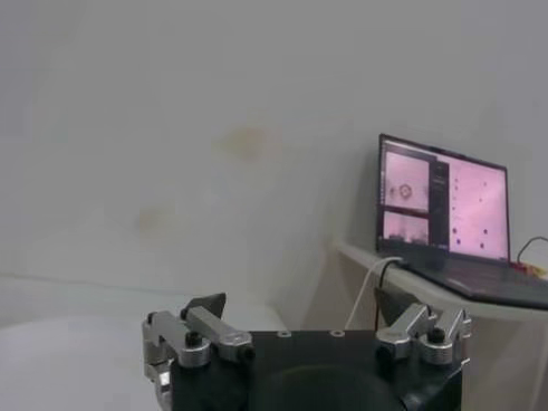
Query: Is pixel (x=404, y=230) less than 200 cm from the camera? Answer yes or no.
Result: Yes.
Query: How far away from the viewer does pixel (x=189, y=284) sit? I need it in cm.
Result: About 74.2 cm.
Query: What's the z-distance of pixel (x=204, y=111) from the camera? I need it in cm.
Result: That's 72.9 cm.
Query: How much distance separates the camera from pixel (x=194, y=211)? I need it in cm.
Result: Depth: 73.7 cm.
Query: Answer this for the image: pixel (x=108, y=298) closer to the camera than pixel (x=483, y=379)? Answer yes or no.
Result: Yes.
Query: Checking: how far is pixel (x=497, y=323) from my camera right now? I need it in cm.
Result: The depth is 92.1 cm.
